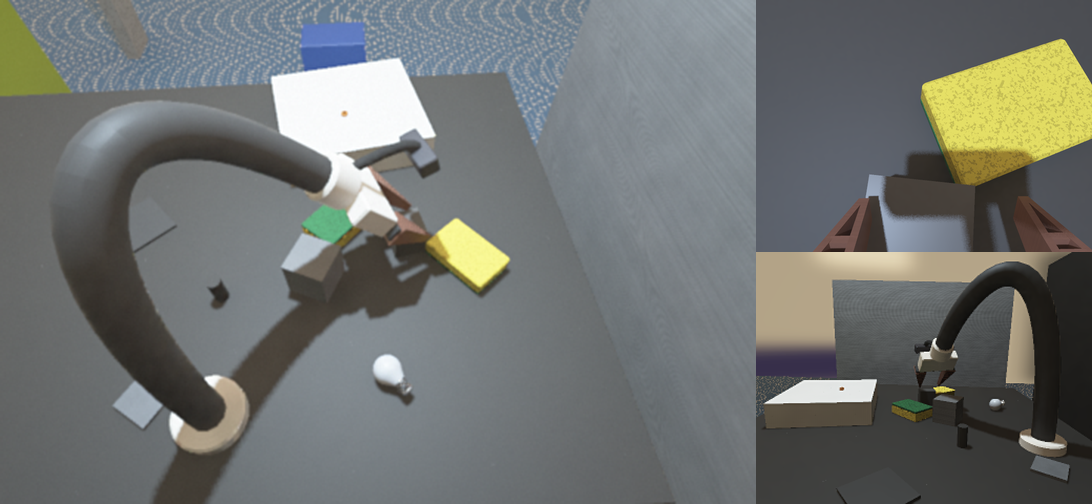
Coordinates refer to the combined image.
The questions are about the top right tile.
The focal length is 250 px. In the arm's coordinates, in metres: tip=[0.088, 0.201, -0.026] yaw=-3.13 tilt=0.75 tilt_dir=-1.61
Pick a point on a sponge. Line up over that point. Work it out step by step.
Sponge: pixel (1009, 112)
Spot straight below the gripper: (940, 207)
Offset right in the picture ≈ 0.047 m
Offset up in the picture ≈ 0.053 m
Picture right, in the arm's axes = (cos(yaw), sin(yaw)) = (cos(-3.13), sin(-3.13)) = (-1.000, -0.012)
Picture up, in the arm's axes = (-sin(yaw), cos(yaw)) = (0.012, -1.000)
Move = offset right × picture right + offset up × picture up = 0.047 × (-1.000, -0.012) + 0.053 × (0.012, -1.000) = (-0.046, -0.054) m
Target = tip + move = (0.088, 0.201) + (-0.046, -0.054) = (0.042, 0.147) m
Distance to move = √((-0.046)² + (-0.054)²) = 0.071 m
Lined up already (within 0.02 m)? 0.071 ≥ 0.02, so no
